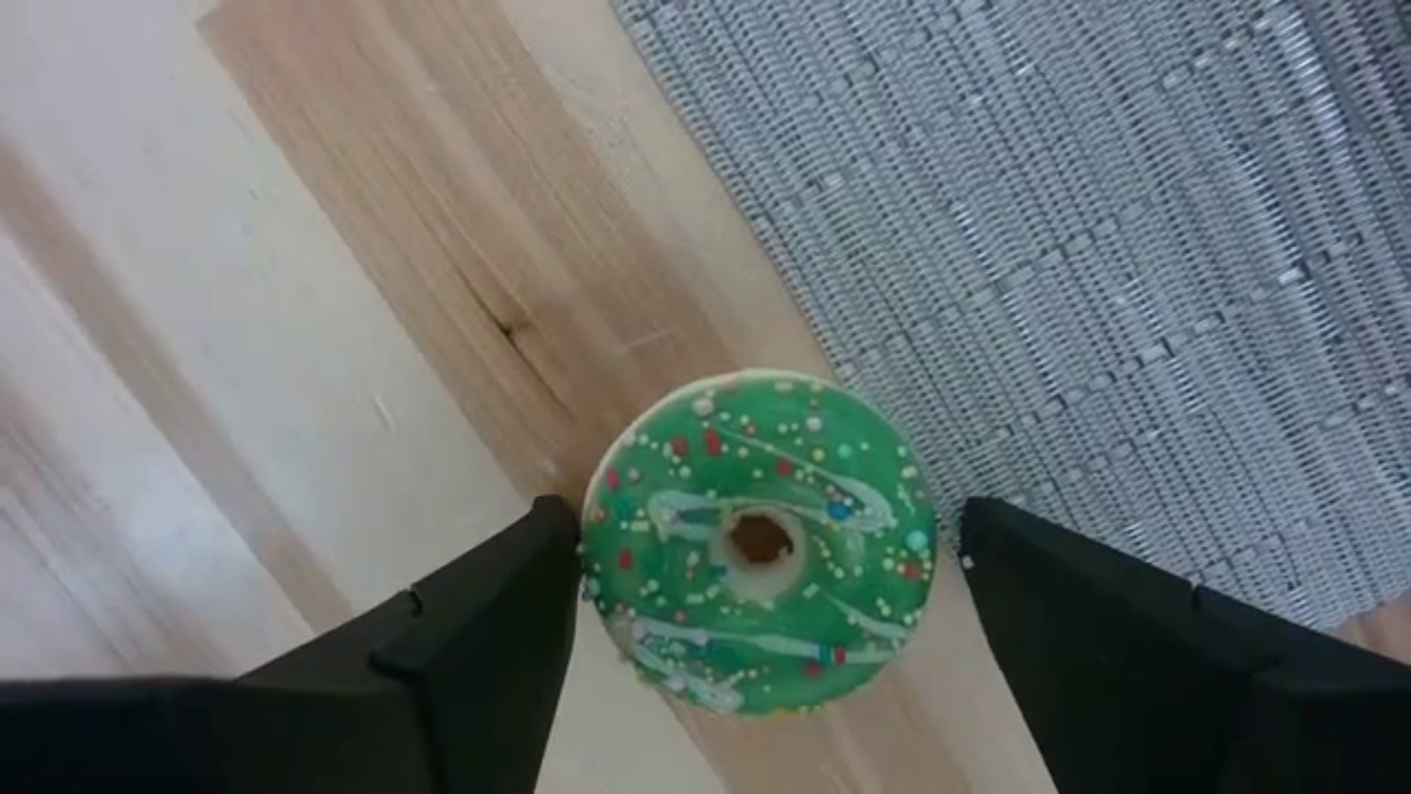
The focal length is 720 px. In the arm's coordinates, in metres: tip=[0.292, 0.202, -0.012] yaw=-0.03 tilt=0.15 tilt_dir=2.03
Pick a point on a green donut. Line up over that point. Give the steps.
Green donut: at (761, 541)
Spot straight below the gripper: (777, 522)
Offset right in the picture ≈ -0.002 m
Offset up in the picture ≈ 0.001 m
Picture right, in the arm's axes = (cos(yaw), sin(yaw)) = (cos(-0.03), sin(-0.03)) = (1.000, -0.030)
Picture up, in the arm's axes = (-sin(yaw), cos(yaw)) = (0.030, 1.000)
Move = offset right × picture right + offset up × picture up = -0.002 × (1.000, -0.030) + 0.001 × (0.030, 1.000) = (-0.002, 0.001) m
Goal = tip + move = (0.292, 0.202) + (-0.002, 0.001) = (0.290, 0.203) m
Length of the move = √((-0.002)² + 0.001²) = 0.002 m
Lined up to begin with (within 0.02 m)? 0.002 < 0.02, so yes
